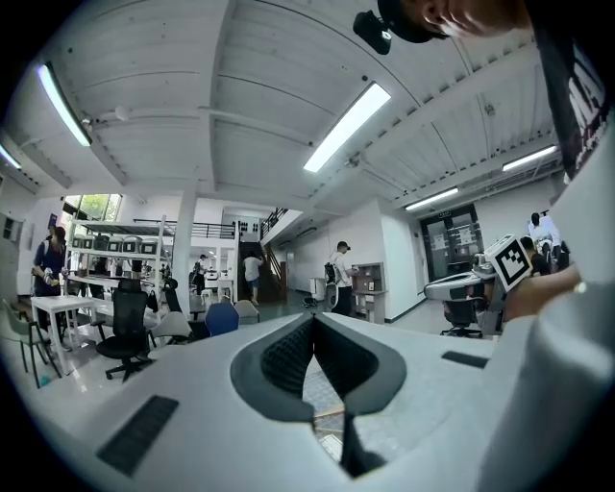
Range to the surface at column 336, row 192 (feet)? Roughly 9.6 ft.
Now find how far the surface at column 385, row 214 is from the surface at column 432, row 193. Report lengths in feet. Roughly 3.8 ft.
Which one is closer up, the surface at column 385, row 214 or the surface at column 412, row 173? The surface at column 412, row 173.
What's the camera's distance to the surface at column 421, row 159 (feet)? Roughly 6.0 ft.
